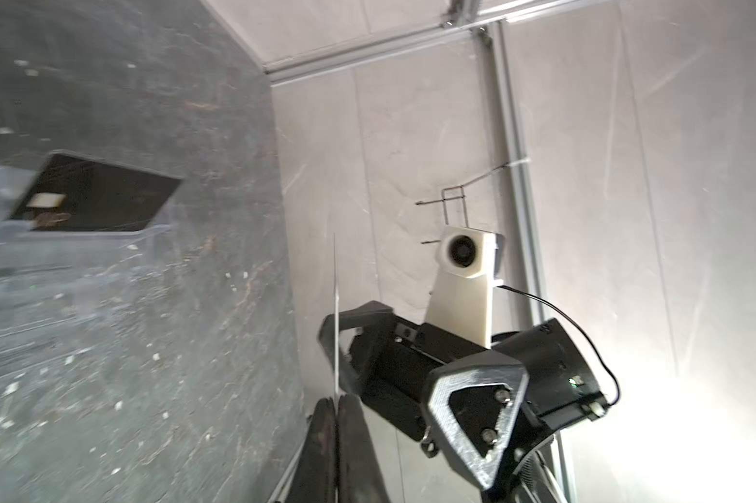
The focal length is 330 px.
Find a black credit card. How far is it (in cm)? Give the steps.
Location: (83, 194)
Edges: (30, 187), (155, 214)
Apparent size = √((155 - 30)² + (214 - 187)²) = 128 px
Real size ≈ 7.4 cm
Distance from the camera = focal length · real size / apparent size = 330 · 7.4 / 128 = 19.1 cm
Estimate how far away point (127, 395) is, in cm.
29.0
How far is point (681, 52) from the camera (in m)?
0.574
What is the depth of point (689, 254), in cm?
57.4
